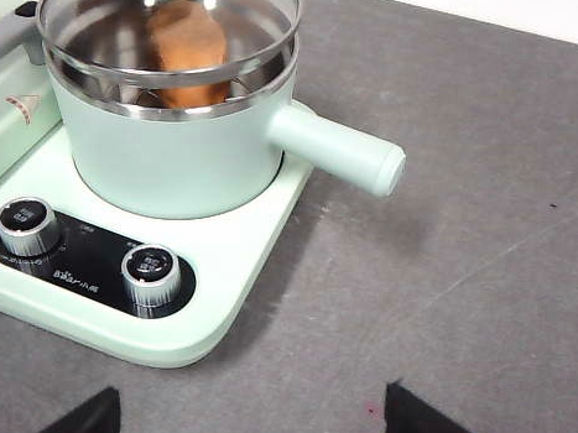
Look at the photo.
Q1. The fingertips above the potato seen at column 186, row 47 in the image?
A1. No.

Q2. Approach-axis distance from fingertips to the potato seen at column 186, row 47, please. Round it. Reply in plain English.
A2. About 25 centimetres along the axis.

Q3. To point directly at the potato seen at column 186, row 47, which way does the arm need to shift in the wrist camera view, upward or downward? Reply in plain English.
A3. It's up.

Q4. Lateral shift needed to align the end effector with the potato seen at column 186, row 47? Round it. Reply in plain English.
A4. I'd say 4 centimetres to the left.

